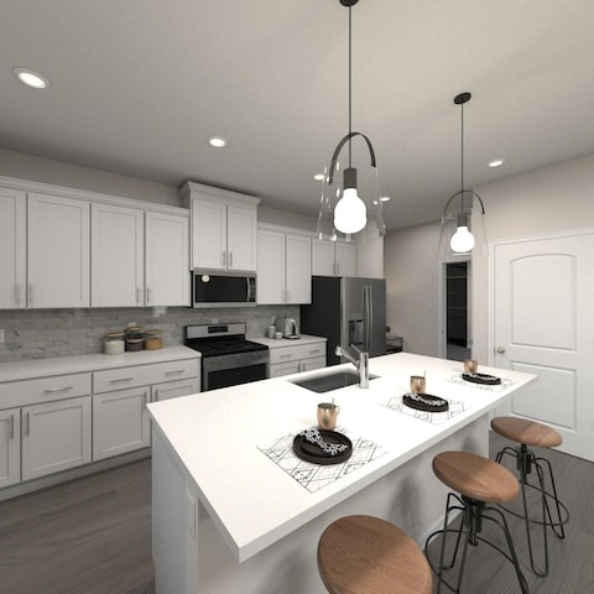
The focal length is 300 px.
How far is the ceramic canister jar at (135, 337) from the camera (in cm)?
304.3
